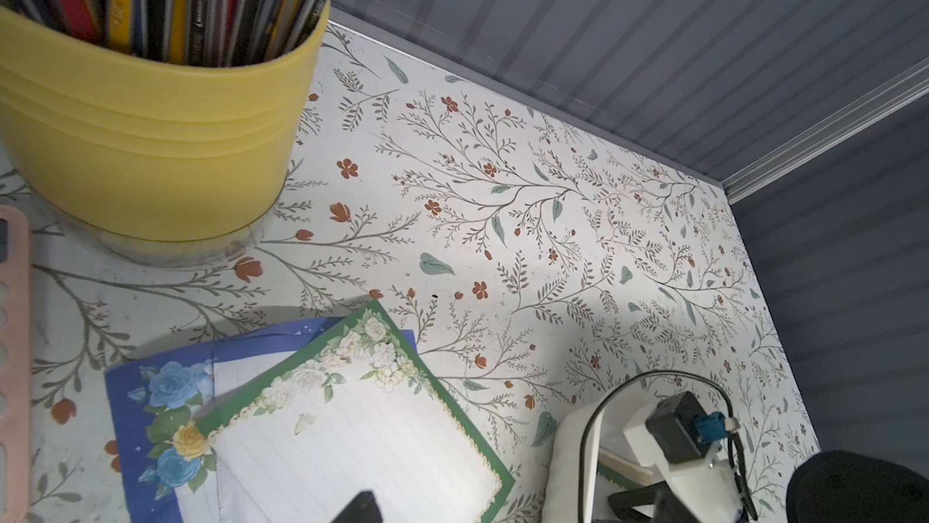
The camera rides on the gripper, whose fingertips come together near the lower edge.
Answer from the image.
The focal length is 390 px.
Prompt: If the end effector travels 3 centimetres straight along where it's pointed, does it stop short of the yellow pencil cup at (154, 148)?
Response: yes

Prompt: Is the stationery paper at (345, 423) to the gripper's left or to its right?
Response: left

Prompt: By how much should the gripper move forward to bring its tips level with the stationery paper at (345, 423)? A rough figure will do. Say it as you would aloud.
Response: twelve centimetres

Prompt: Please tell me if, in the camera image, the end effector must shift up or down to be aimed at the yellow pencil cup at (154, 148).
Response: up

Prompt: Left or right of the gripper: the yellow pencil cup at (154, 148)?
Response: left

